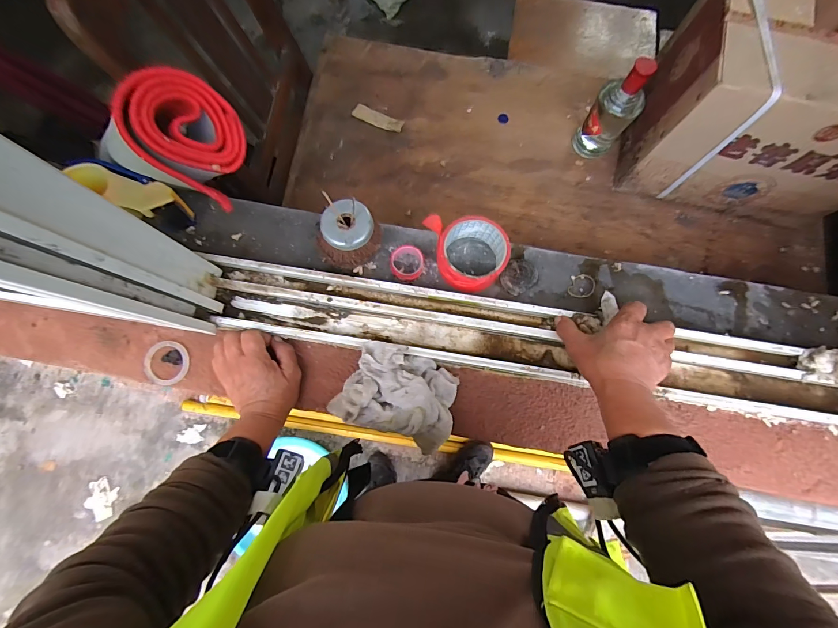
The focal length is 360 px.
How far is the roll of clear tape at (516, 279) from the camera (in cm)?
49.4
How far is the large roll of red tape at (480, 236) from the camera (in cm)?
48.4
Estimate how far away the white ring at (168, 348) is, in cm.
46.9
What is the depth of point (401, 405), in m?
0.402
